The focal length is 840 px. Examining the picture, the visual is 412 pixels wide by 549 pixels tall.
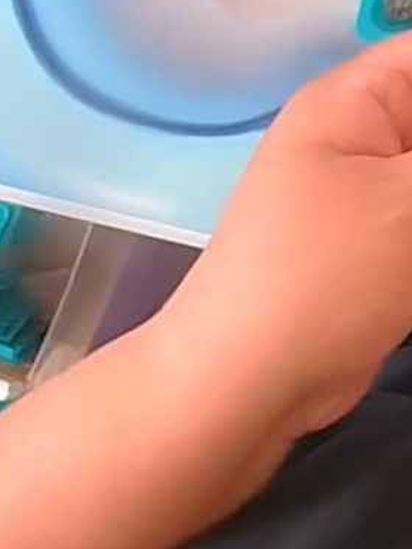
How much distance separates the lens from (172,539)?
0.219 meters

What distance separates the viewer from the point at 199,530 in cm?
22.3

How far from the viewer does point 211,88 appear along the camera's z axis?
29.5 centimetres

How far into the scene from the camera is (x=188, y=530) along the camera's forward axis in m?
0.220

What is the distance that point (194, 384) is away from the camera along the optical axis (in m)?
0.199

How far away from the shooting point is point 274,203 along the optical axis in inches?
7.99

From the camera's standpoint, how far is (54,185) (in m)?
0.305

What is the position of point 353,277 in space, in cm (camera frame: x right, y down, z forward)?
(3.4, 0.0, 19.2)

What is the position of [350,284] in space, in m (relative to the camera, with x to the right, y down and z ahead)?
(0.033, 0.002, 0.192)

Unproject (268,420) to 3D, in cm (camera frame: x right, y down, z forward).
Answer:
(1.5, 3.5, 20.7)

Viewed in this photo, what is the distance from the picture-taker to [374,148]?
21.1 centimetres

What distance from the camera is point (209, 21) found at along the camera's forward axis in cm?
29.2
